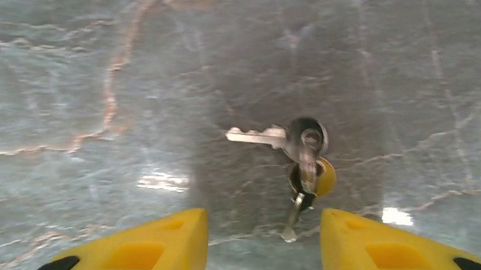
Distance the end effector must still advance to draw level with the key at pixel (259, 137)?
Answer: 0.6 inches.
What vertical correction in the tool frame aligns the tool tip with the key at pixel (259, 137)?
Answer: Up: 0.8 inches.
